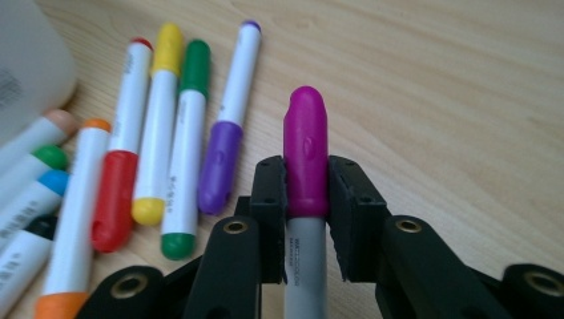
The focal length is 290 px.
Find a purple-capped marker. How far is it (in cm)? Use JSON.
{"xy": [220, 162], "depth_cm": 13.6}
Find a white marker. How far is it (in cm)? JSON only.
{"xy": [149, 193], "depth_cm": 13.1}
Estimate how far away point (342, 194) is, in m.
0.08
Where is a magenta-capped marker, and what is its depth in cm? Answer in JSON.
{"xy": [306, 153], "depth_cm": 9.9}
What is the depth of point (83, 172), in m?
0.14
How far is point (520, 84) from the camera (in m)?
0.18
